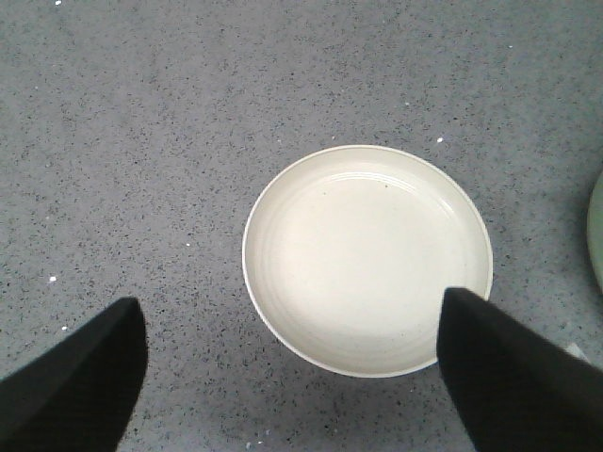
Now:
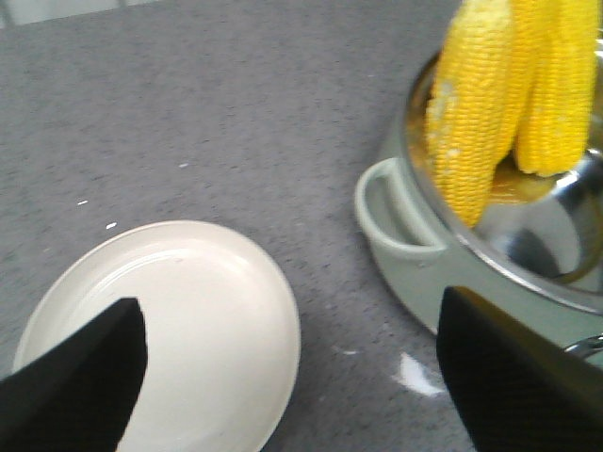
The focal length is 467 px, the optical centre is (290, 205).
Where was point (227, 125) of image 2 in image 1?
[463, 77]
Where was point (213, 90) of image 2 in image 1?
[458, 40]
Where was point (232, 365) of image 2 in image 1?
[411, 291]
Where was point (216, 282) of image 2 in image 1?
[415, 216]
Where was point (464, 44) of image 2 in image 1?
out of view
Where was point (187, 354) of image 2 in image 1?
[375, 267]
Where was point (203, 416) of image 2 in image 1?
[375, 322]
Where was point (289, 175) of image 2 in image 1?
[514, 142]
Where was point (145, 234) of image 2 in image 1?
[365, 153]
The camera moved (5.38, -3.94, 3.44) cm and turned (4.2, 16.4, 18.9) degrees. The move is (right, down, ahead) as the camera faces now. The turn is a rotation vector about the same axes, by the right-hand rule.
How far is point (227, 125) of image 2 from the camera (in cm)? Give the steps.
Match in image 1: (463, 77)
Lens distortion: small
Without the rotation = (463, 77) rotated by (-4.2, -16.4, -18.9) degrees = (281, 93)
Parallax in x = 281 - 227 = 54 px
Pixels from centre = 281 - 290 = -9 px
Depth = (focal length * move right - pixels from centre * move ahead) / parallax = (467 * 5.38 - (-9) * 3.44) / 54 = (2512.46 - (-30.96)) / 54 = 2543.42 / 54 = 47.1 cm
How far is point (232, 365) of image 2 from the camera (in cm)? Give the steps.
Match in image 1: (411, 291)
Lens distortion: small
Without the rotation = (411, 291) rotated by (-4.2, -16.4, -18.9) degrees = (304, 301)
Parallax in x = 304 - 232 = 72 px
Pixels from centre = 304 - 290 = 14 px
Depth = (focal length * move right - pixels from centre * move ahead) / parallax = (467 * 5.38 - 14 * 3.44) / 72 = (2512.46 - 48.16) / 72 = 2464.3 / 72 = 34.2 cm
